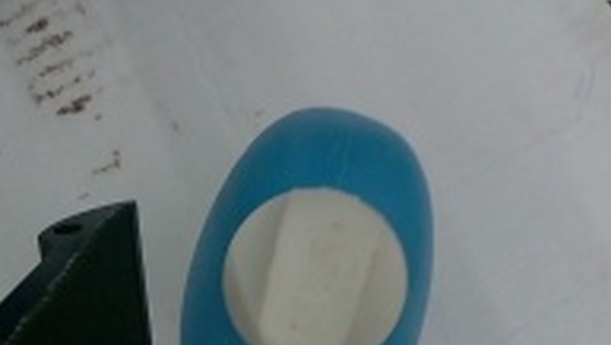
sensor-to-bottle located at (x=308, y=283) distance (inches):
5
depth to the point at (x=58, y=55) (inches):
13
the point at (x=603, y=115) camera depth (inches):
13
